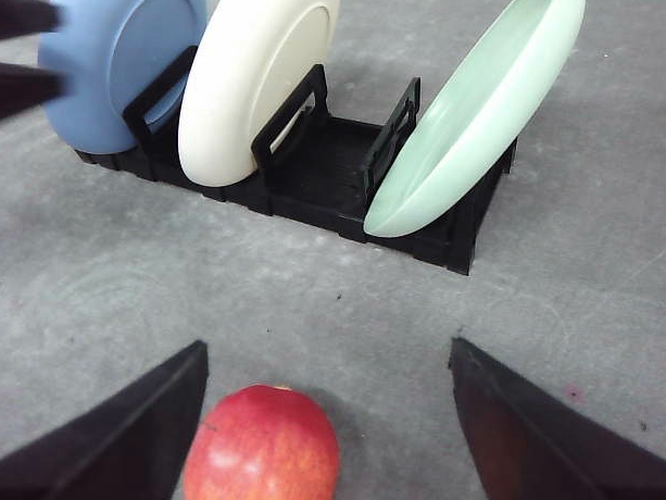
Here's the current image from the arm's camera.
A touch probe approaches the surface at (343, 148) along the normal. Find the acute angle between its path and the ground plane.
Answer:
89°
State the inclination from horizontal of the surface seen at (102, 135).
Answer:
71°
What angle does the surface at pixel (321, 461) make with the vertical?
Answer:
25°
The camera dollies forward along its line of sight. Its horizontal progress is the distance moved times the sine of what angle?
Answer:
38°
